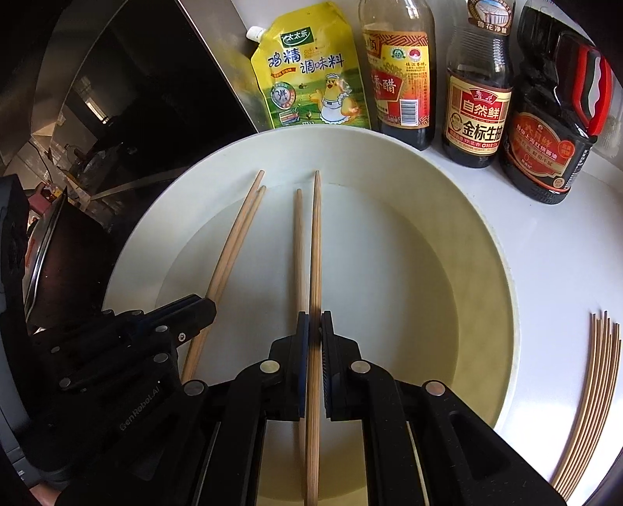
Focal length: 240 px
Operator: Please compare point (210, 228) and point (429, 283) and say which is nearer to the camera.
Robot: point (429, 283)
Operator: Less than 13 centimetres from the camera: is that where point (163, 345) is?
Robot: yes
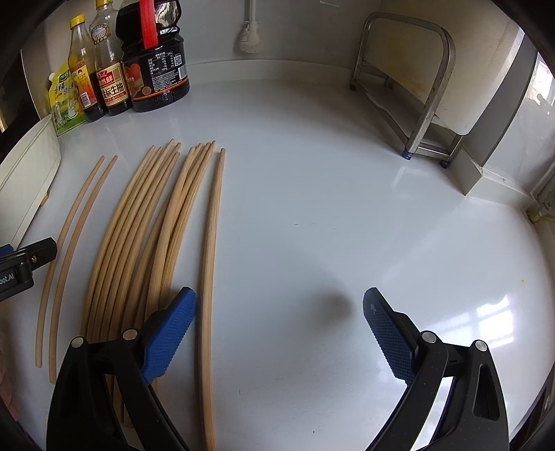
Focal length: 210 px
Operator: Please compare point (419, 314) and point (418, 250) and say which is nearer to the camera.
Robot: point (419, 314)
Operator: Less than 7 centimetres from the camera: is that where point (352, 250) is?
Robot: no
